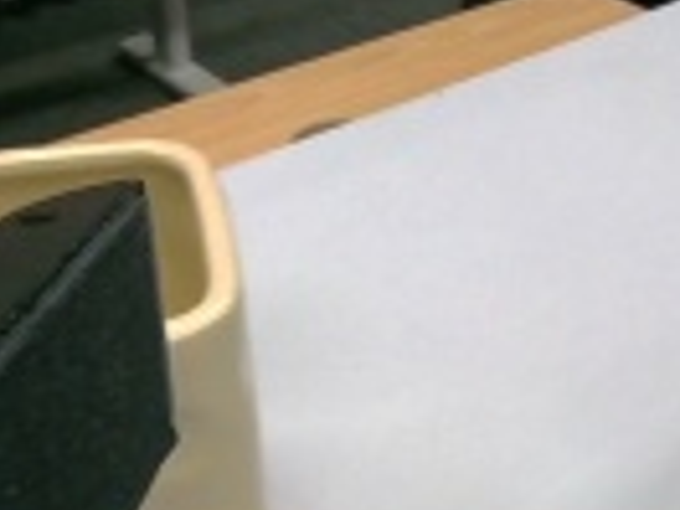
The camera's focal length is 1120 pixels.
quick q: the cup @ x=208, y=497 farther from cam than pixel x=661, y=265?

no

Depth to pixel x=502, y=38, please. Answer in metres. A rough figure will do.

Approximately 0.64 m.

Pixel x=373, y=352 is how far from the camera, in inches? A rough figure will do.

Approximately 15 in.

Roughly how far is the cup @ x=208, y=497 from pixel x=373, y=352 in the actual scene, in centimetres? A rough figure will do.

Estimated: 14 cm.

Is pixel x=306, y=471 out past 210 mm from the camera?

yes

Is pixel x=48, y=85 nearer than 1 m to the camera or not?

no

